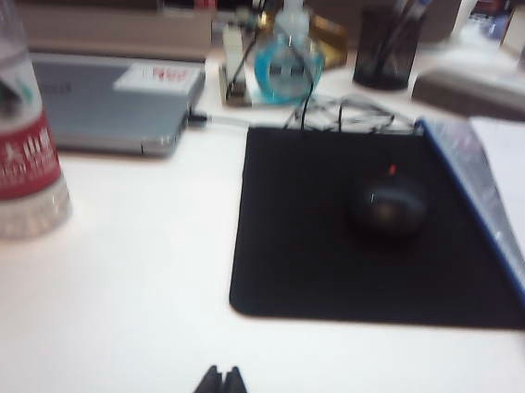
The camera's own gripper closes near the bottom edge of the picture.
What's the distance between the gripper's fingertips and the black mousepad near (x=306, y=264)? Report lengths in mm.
About 203 mm from the black mousepad near (x=306, y=264).
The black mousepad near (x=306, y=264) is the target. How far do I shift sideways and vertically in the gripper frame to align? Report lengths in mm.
Go 34 mm right and 99 mm down.
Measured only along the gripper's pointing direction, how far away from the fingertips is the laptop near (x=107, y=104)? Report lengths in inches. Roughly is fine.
Something like 16 in.
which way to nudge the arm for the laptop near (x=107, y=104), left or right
Left for the laptop near (x=107, y=104).
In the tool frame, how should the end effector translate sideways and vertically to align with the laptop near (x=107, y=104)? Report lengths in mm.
It's 171 mm left and 51 mm down.
